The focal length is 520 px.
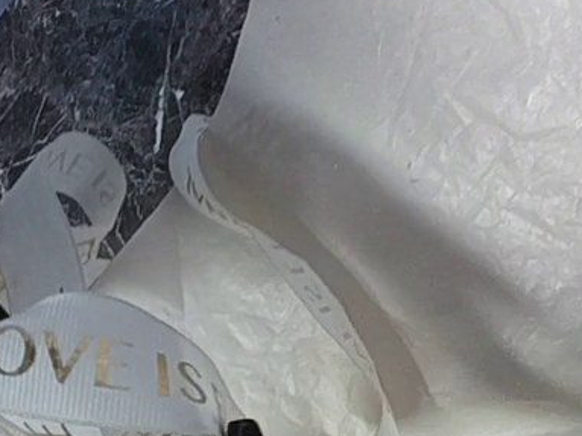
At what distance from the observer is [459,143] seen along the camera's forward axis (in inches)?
5.62

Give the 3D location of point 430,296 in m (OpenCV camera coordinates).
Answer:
(0.045, 0.025, 0.163)

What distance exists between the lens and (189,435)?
0.088 meters

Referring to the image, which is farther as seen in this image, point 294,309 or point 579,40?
point 294,309

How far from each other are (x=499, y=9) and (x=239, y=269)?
5.21 inches

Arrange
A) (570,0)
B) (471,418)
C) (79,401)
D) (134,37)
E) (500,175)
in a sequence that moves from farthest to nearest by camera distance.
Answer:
(134,37), (471,418), (500,175), (570,0), (79,401)

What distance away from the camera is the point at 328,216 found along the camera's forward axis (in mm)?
184

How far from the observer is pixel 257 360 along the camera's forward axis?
192mm

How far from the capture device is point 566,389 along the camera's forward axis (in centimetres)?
13.9

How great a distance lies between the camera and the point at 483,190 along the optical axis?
0.140 m

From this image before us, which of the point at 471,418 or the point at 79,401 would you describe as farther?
the point at 471,418

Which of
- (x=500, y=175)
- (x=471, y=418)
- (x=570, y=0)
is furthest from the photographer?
(x=471, y=418)

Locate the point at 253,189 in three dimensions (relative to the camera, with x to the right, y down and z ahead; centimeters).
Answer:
(-1.5, -1.1, 20.0)

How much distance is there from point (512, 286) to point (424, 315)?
1.37 inches

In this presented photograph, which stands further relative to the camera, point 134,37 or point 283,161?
point 134,37

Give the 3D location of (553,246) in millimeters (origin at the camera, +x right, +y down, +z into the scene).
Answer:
(72, 9, 130)

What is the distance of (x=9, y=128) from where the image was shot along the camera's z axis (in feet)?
1.338

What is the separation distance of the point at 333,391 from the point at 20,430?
0.386 ft

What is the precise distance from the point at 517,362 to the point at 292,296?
0.280 feet

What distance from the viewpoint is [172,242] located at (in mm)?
210

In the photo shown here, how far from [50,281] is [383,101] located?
109 millimetres

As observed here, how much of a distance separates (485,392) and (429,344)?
0.084 feet

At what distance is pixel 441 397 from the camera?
0.166 meters
